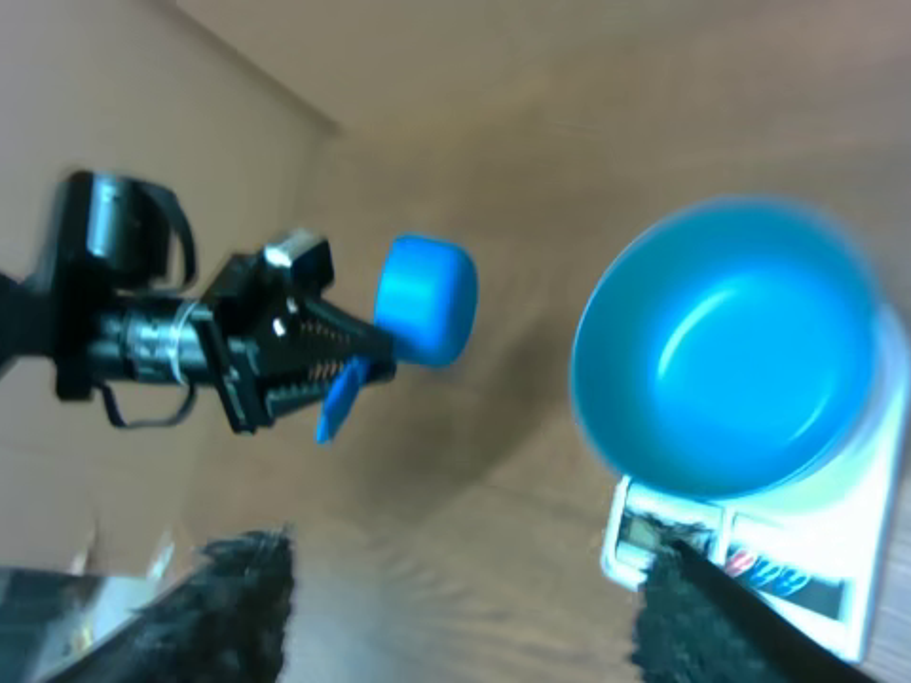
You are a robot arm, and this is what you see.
Would tapping the white scale near (794, 537) from the left move it closer to the middle of the image?
no
A vertical line starts at the photo's centre and slides sideways. To reach a side edge without ever crossing the blue bowl near (722, 369), which way should it slide, right or left?
left
